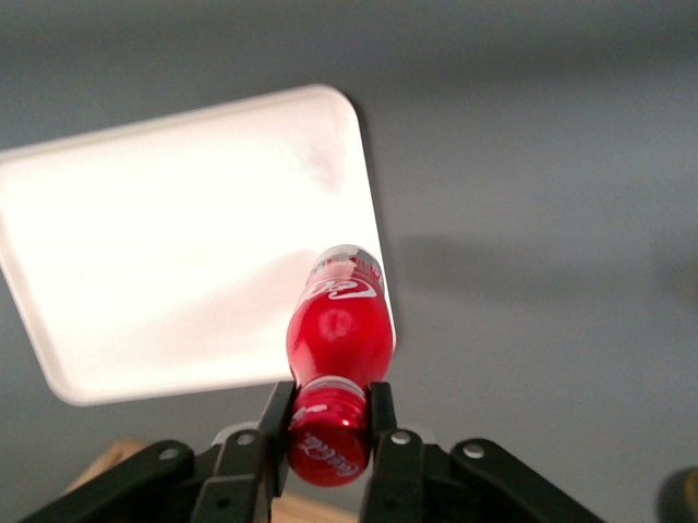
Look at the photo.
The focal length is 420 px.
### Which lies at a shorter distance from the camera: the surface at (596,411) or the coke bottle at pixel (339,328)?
The coke bottle at pixel (339,328) is the nearer one.

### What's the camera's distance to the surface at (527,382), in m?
I'd estimate 0.428 meters.

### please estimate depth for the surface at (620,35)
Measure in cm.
The camera is 34.5 centimeters from the surface at (620,35).

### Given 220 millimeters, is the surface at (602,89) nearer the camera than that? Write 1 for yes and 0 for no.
0

